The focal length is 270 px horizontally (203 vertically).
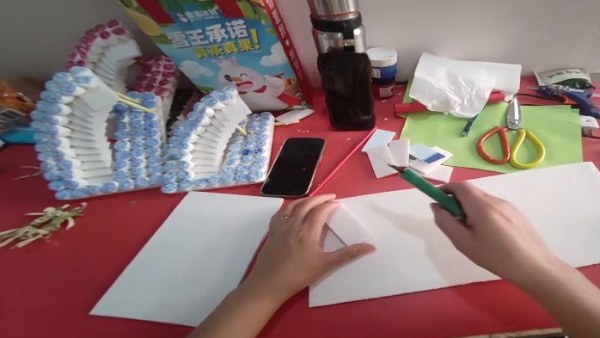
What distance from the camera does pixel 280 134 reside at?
52.0cm

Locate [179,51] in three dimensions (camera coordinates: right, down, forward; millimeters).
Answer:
(-164, -227, 456)

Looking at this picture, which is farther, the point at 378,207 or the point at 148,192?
the point at 148,192

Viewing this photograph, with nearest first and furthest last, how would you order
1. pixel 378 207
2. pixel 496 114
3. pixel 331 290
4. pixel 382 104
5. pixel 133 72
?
pixel 331 290
pixel 378 207
pixel 496 114
pixel 382 104
pixel 133 72

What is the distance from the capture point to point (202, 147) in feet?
1.590

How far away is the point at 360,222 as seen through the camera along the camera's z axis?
35.1 cm

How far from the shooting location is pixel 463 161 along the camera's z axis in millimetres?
364

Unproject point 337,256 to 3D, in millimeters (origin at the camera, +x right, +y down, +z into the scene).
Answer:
(43, 131, 310)

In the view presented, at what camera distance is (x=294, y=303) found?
0.310 m

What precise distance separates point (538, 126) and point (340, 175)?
36.4cm

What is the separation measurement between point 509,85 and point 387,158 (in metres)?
0.312

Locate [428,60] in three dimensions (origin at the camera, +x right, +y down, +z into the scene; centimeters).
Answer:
(23.3, -27.2, 44.7)

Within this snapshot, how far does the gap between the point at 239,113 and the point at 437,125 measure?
33.1 cm

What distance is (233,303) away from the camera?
0.979ft

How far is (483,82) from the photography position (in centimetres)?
41.0

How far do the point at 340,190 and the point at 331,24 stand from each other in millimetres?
313

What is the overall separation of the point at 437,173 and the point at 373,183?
101mm

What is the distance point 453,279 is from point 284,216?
0.221 m

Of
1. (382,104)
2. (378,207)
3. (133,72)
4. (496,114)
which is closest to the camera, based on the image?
(378,207)

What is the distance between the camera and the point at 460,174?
1.162ft

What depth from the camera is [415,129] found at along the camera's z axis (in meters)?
0.443

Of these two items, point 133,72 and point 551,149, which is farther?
point 133,72
